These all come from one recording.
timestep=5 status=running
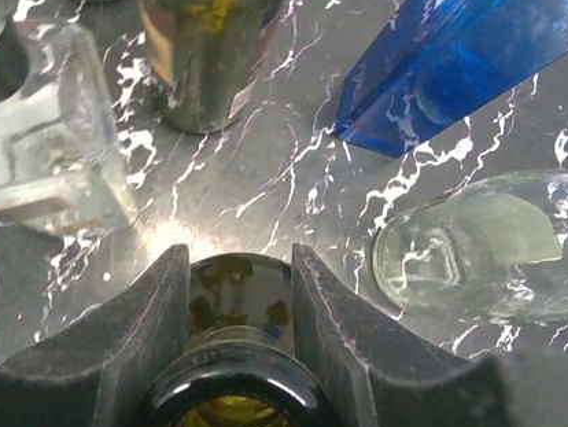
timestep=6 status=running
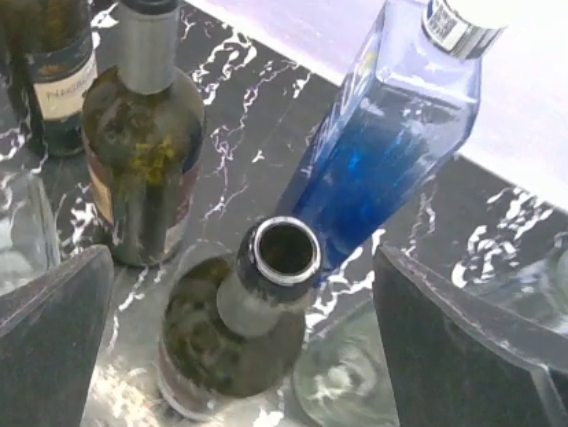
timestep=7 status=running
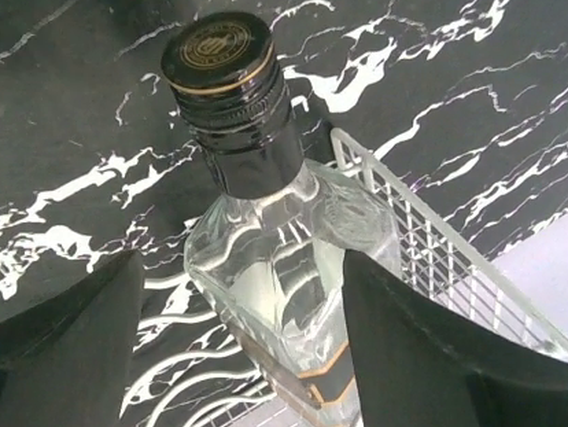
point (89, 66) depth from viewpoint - 169 mm
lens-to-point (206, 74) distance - 122 mm
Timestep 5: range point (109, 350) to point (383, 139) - 343 mm
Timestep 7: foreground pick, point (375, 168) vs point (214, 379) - point (375, 168)
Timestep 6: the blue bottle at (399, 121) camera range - 268 mm
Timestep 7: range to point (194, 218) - 243 mm
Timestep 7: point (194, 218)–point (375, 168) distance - 83 mm
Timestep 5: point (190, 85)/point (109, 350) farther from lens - point (190, 85)
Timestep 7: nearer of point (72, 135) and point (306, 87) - point (72, 135)
